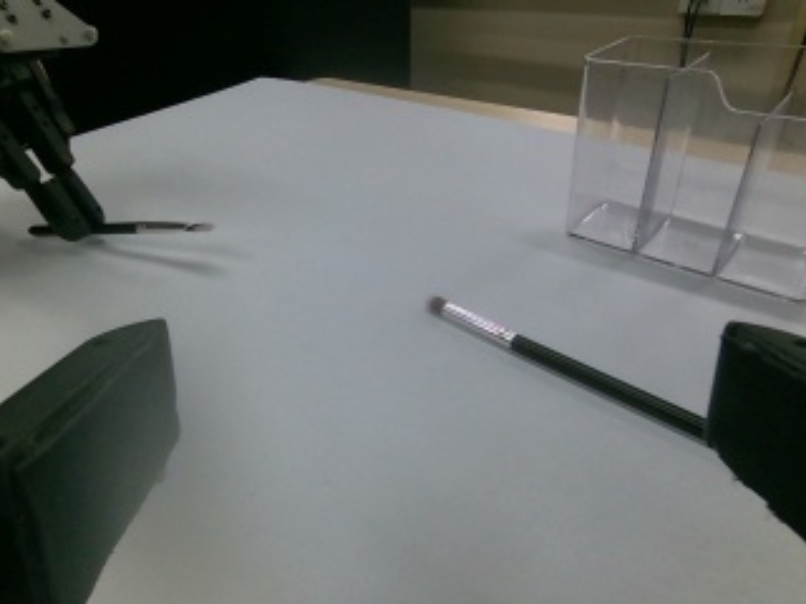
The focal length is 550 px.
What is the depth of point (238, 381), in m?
0.246
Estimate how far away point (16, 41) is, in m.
0.287
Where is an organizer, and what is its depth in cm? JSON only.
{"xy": [734, 132], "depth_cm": 24.1}
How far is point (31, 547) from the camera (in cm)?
5.6
